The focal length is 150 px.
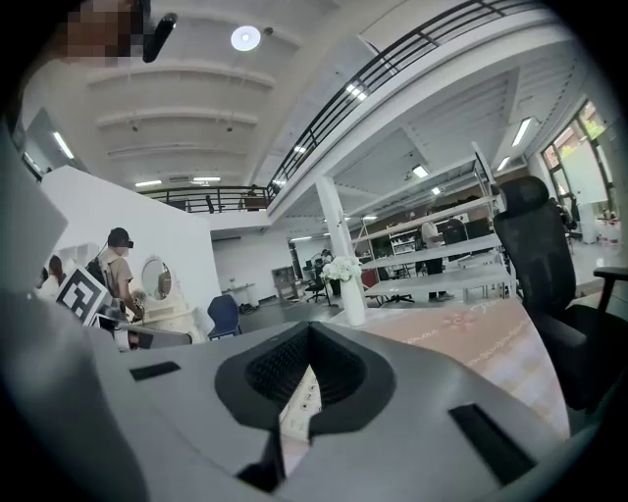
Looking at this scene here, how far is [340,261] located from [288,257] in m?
5.35

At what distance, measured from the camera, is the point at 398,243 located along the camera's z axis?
620.0 centimetres

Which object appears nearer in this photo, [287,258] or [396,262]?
[396,262]

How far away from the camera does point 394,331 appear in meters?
0.38

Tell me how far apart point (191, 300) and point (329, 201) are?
260.0 cm

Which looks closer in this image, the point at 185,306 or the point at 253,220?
the point at 185,306

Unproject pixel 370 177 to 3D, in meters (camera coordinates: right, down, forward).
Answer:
(1.419, -1.729, 3.248)

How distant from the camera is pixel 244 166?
6.06 m

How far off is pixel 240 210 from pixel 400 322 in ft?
16.06

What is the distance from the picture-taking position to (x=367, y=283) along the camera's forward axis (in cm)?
236.6

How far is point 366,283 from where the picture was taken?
92.93 inches

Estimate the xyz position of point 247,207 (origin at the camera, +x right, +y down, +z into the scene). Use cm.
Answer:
(-200.3, -130.6, 431.8)

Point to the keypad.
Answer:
(300, 402)

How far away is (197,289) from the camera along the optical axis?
1826mm

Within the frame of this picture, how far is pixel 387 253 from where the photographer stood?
6.58 m

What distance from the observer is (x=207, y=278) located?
6.397ft

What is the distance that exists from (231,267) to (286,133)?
218.42 inches

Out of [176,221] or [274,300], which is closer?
[176,221]
